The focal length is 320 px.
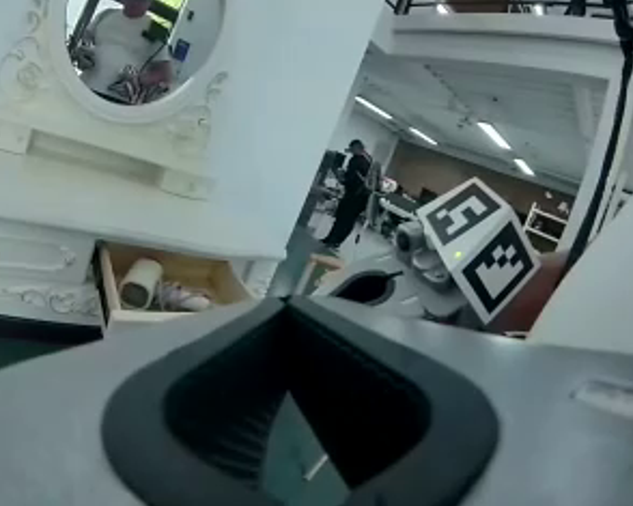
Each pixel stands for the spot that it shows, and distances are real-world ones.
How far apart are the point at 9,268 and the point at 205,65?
0.80 metres

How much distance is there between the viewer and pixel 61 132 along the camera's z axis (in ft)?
2.13

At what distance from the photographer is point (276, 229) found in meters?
1.49

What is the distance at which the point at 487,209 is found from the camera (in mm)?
237

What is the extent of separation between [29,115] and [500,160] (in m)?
6.32

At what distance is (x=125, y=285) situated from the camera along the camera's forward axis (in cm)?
60.5

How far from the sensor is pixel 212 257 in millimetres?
775

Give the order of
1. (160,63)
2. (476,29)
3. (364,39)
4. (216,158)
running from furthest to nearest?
(476,29) → (364,39) → (216,158) → (160,63)

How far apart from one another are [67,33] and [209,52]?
1.492 feet

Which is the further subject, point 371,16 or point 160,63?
point 371,16

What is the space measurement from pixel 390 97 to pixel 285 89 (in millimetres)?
4303

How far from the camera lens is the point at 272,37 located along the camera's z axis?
3.173ft

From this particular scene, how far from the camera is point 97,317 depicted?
0.69m

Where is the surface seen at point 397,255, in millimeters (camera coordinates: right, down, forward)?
(72, 3, 300)

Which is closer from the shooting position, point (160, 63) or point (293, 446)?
point (160, 63)

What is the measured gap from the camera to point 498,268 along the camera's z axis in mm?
231

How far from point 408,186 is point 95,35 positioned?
5769 millimetres

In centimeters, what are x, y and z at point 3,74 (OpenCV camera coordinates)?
(-82.3, -40.4, 53.0)

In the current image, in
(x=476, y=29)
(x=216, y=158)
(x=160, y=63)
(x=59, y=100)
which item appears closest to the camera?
(x=59, y=100)

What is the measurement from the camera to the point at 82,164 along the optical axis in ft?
2.51

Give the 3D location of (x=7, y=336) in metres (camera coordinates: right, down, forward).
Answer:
(-1.096, 0.401, 0.941)

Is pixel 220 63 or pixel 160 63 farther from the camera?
pixel 220 63

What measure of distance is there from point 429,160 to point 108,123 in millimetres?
5802
